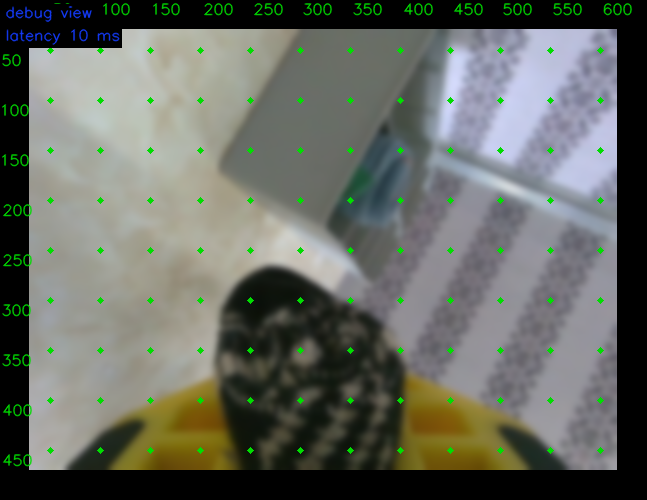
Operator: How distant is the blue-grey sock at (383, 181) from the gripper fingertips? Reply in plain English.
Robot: About 152 millimeters from the blue-grey sock at (383, 181).
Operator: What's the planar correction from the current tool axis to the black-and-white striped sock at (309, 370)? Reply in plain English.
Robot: The move is 2 millimeters to the left and 29 millimeters up.
